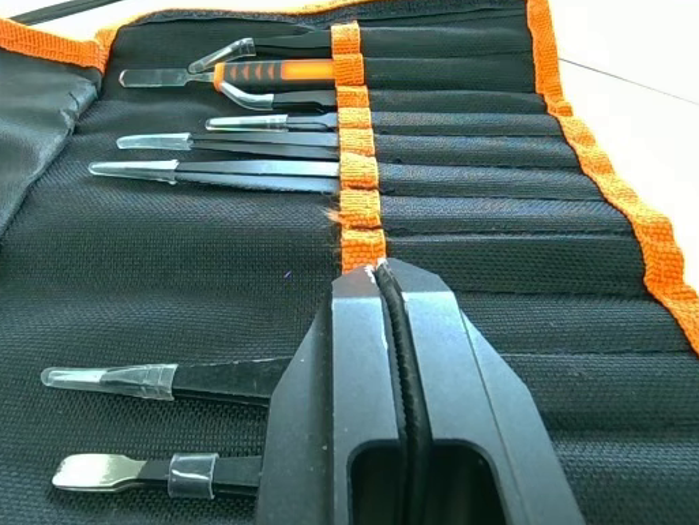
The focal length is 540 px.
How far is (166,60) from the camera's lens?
0.195 metres

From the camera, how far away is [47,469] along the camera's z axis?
0.307 ft

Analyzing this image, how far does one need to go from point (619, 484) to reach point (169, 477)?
0.077 meters

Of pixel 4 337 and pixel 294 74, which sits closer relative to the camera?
pixel 4 337

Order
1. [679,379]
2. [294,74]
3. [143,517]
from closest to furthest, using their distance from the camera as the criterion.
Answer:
[143,517] → [679,379] → [294,74]

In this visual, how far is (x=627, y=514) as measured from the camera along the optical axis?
92 millimetres

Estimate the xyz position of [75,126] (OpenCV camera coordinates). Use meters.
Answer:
(-0.090, -0.045, 0.170)

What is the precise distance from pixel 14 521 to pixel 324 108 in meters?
0.141

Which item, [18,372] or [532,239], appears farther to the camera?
[532,239]

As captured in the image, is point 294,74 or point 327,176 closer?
point 327,176

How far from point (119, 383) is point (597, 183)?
13.2 centimetres

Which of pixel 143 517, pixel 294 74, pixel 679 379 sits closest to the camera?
pixel 143 517

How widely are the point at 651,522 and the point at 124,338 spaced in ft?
0.340

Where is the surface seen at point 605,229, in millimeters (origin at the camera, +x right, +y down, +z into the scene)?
(64, -8, 135)

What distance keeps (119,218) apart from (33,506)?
70 mm

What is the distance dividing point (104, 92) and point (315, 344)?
0.511 feet

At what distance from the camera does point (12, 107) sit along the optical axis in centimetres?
16.0

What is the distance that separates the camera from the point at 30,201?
0.139 m

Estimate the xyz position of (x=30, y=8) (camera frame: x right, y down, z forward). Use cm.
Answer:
(-16.4, -13.0, 26.0)

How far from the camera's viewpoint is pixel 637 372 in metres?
0.109

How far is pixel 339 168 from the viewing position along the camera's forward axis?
15.2 centimetres

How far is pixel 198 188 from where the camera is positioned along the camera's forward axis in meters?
0.147

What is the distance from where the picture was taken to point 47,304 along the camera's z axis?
11.9cm
